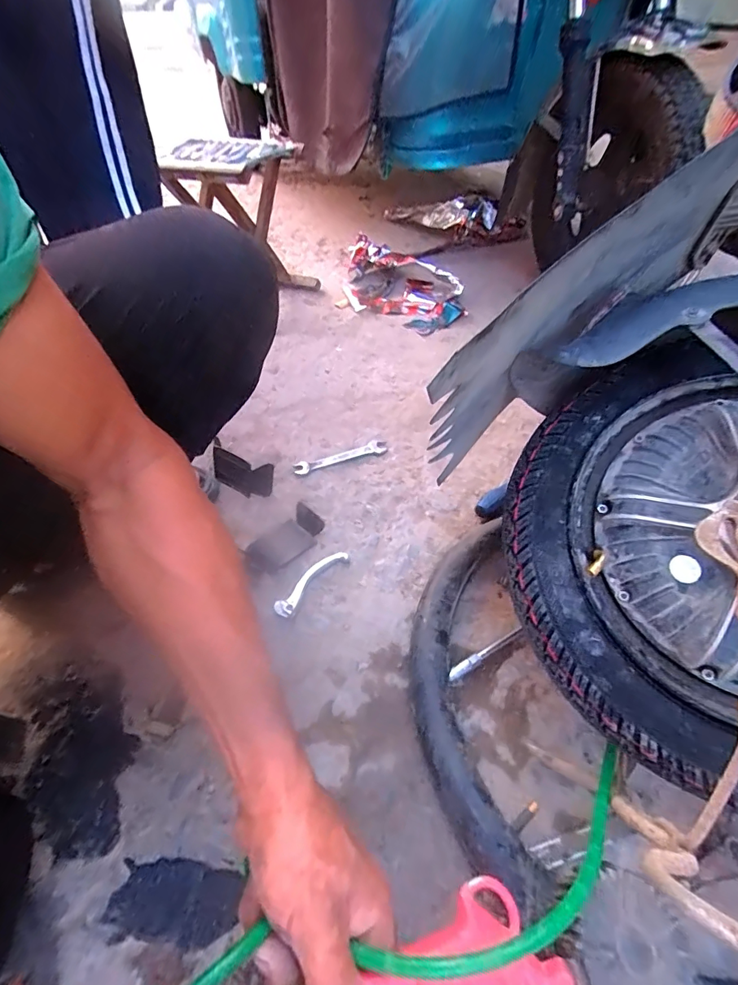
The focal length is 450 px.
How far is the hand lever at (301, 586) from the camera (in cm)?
56.0
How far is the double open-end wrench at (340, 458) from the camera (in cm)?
72.1
